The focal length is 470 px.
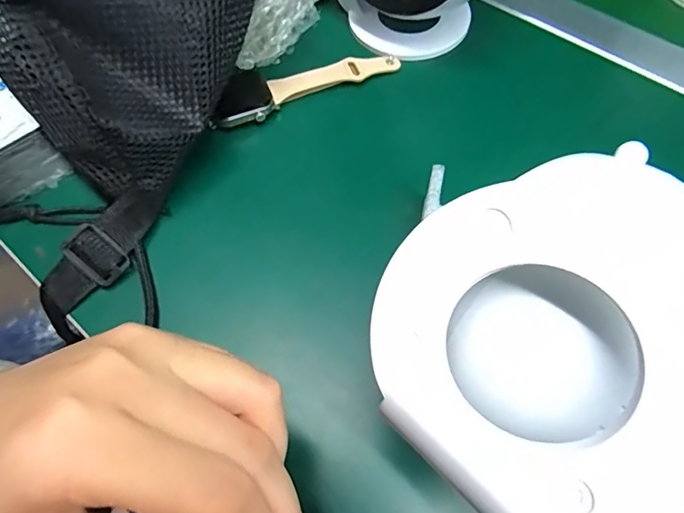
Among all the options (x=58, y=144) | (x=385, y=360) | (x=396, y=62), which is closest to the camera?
(x=385, y=360)

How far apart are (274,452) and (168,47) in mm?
200

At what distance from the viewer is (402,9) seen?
29.0 centimetres

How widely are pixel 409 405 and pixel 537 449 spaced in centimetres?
3.4

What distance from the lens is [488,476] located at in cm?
12.4

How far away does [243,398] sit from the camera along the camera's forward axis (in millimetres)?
127

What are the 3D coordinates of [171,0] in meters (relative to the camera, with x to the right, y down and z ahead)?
(-0.082, -0.123, 0.225)

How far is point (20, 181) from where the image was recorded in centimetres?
26.9

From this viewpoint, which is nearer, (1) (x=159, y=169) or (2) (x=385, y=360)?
(2) (x=385, y=360)

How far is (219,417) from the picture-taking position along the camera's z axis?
0.12 m

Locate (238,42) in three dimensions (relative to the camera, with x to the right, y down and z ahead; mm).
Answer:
(-58, -120, 262)

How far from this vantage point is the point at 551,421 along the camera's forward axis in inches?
4.69

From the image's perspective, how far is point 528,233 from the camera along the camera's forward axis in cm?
11.3

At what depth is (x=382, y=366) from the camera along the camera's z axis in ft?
0.44

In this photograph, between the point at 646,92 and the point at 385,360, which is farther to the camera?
the point at 646,92

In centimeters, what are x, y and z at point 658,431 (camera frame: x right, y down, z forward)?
(7.0, 3.9, 10.4)

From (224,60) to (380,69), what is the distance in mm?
111

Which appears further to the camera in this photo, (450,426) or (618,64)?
(618,64)

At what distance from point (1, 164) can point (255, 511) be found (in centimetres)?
24.3

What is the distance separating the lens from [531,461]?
119 millimetres

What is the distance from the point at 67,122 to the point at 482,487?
225mm

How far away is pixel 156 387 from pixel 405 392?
67 mm

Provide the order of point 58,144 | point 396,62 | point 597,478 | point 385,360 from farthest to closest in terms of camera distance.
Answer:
point 396,62 > point 58,144 > point 385,360 > point 597,478
